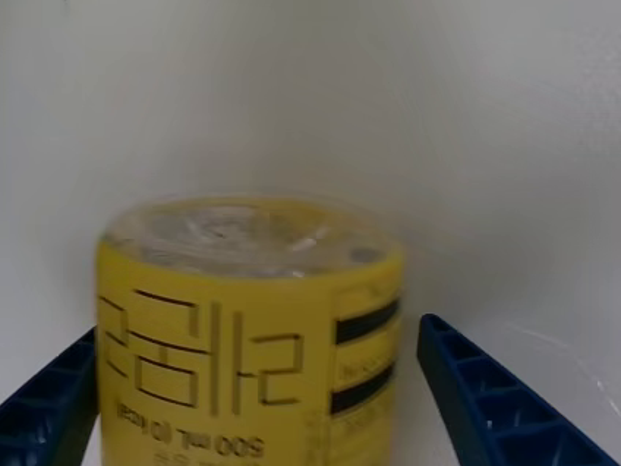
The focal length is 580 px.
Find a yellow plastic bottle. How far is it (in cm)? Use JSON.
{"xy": [248, 405], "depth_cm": 9.4}
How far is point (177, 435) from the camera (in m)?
0.097
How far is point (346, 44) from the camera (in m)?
0.141
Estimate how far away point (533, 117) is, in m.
0.127
